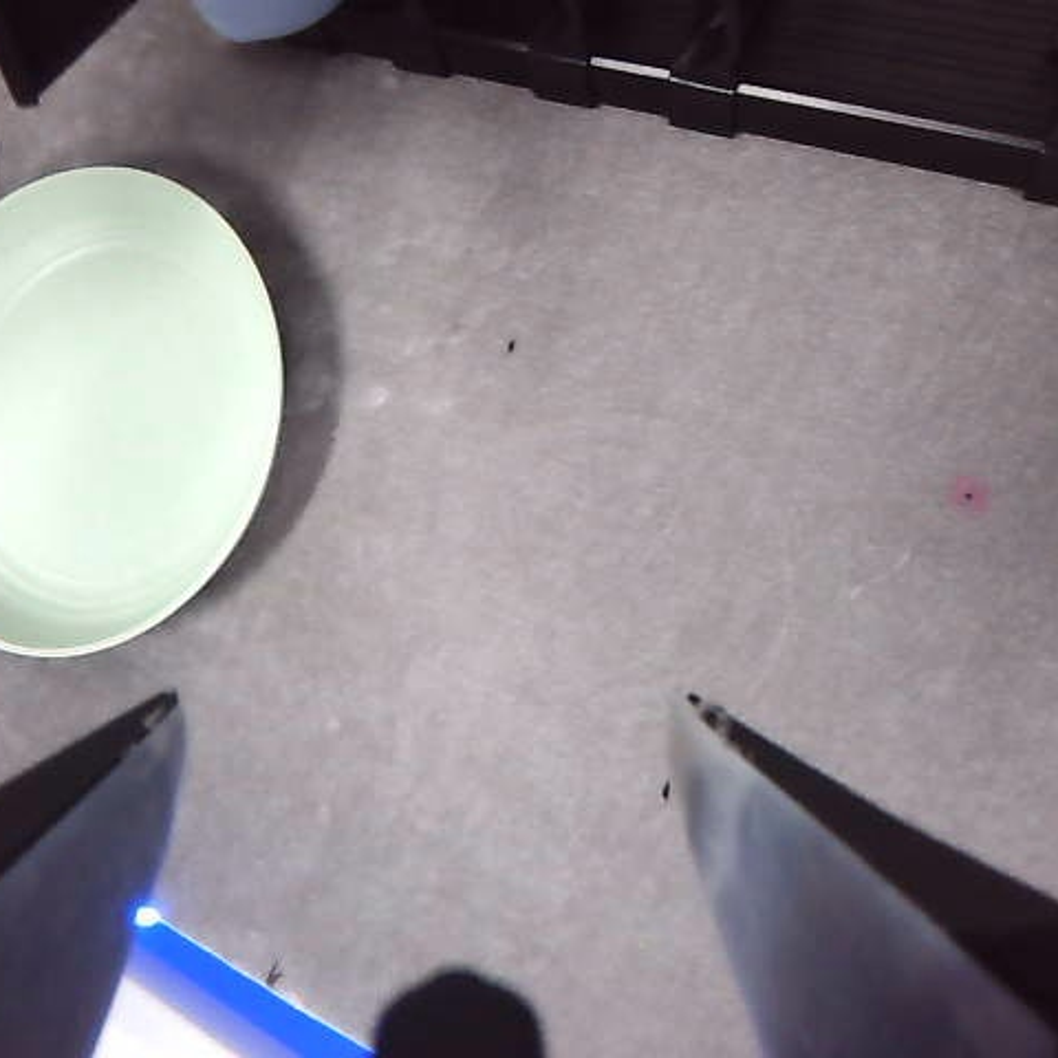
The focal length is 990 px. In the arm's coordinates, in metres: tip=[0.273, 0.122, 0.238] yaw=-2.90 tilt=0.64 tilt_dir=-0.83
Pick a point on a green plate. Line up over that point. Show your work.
Green plate: pixel (78, 408)
Where the gripper would land: (670, 733)
Gap right in the picture ≈ -0.246 m
Gap up in the picture ≈ 0.133 m
Picture right, in the arm's axes = (cos(yaw), sin(yaw)) = (cos(-2.90), sin(-2.90)) = (-0.971, -0.239)
Picture up, in the arm's axes = (-sin(yaw), cos(yaw)) = (0.239, -0.971)
Move = gap right × picture right + gap up × picture up = -0.246 × (-0.971, -0.239) + 0.133 × (0.239, -0.971) = (0.271, -0.070) m
Goal = tip + move = (0.273, 0.122) + (0.271, -0.070) = (0.544, 0.052) m
Length of the move = √(0.271² + (-0.070)²) = 0.280 m
Lined up already (within 0.02 m)? 0.280 ≥ 0.02, so no
